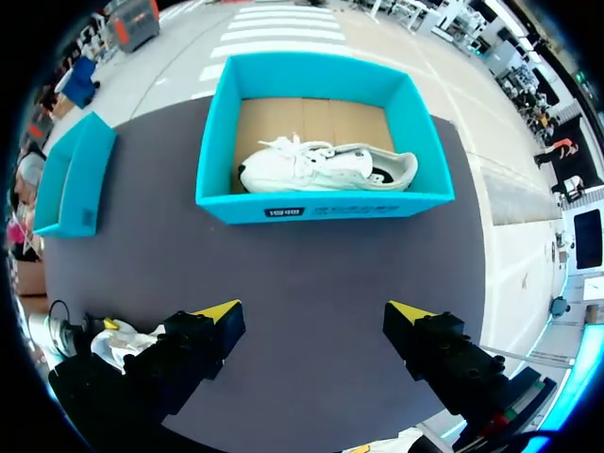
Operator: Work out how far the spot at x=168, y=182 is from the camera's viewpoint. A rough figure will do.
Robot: About 32 centimetres
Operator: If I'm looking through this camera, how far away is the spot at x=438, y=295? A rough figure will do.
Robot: About 39 centimetres
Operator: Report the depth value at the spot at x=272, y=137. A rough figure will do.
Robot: About 37 centimetres
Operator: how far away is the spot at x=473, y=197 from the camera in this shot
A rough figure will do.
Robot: About 45 centimetres
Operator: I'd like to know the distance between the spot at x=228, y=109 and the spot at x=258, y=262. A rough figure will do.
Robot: About 28 centimetres
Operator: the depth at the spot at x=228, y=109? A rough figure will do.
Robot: About 28 centimetres
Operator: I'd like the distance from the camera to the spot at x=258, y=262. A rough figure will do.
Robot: About 34 centimetres
